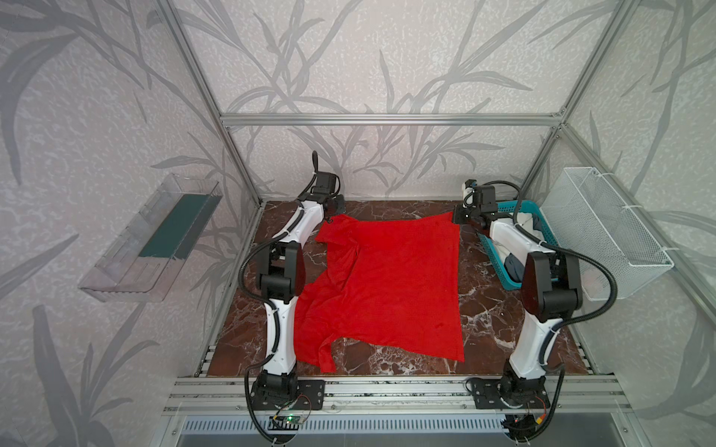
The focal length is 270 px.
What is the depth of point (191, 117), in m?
0.857
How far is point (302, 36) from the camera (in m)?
0.798
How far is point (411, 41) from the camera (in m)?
0.809
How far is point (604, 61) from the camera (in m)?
0.813
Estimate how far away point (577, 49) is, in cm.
82.5
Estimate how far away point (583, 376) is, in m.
0.785
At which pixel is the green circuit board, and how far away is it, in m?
(276, 423), 0.726 m
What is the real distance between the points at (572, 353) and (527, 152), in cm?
73.8
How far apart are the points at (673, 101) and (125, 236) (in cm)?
129.7
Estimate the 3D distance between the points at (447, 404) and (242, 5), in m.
1.212
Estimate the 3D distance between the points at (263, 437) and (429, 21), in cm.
119.0
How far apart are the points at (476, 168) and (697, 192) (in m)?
0.664
